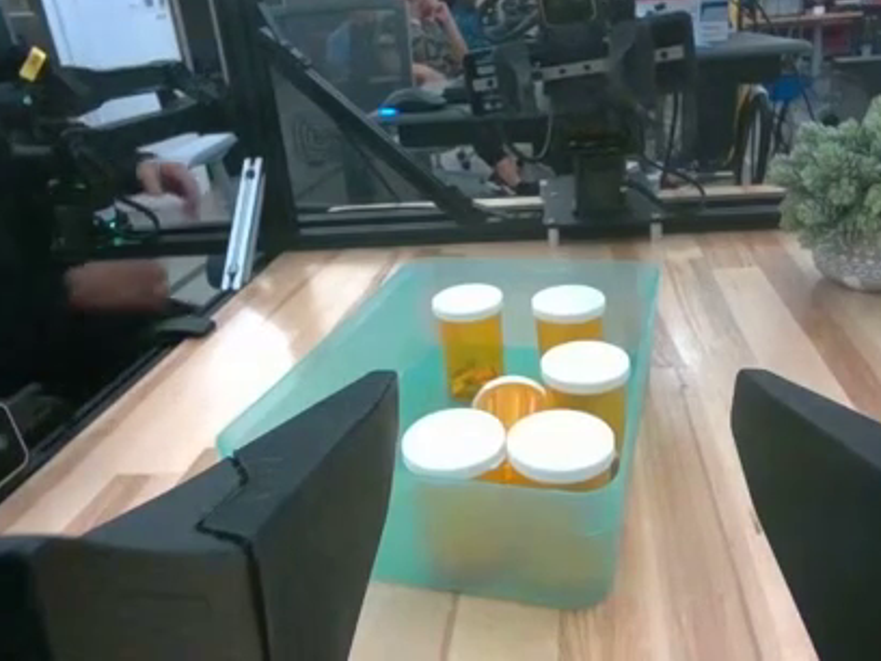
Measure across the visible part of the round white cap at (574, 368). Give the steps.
Actual size ~ 4.3 cm
Edge pixels: (543, 368), (629, 368)
Apparent size = 629 - 543 = 86 px
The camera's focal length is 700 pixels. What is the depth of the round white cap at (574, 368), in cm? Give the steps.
Depth = focal length * actual size / apparent size = 700 * 4.3 / 86 = 35.0 cm
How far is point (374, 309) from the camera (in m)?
0.457
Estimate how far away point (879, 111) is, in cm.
54.8
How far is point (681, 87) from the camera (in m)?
0.559
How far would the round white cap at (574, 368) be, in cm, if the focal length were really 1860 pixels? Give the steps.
Depth = focal length * actual size / apparent size = 1860 * 4.3 / 86 = 93.0 cm
